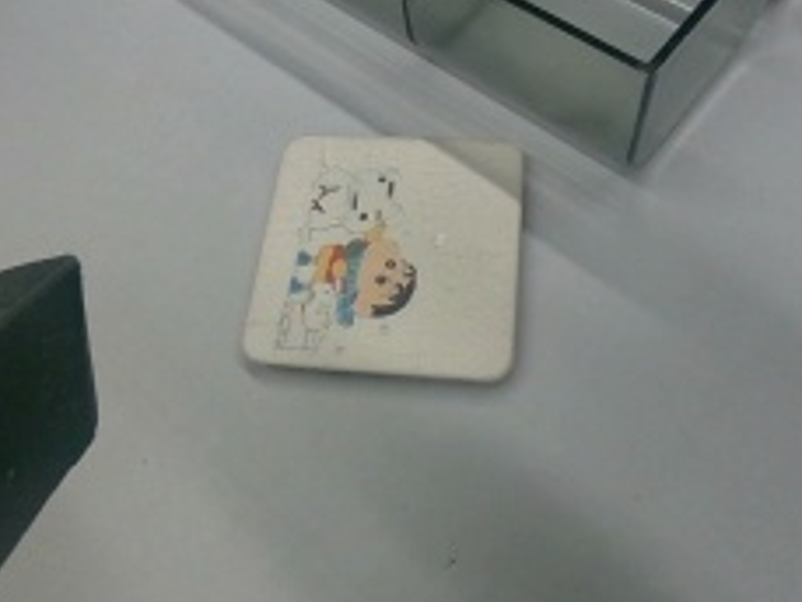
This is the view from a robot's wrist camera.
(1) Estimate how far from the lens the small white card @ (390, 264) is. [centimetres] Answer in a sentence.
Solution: The distance from the camera to the small white card @ (390, 264) is 16.6 cm.
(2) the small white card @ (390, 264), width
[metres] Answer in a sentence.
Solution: From the image, the width of the small white card @ (390, 264) is estimated at 0.057 m.
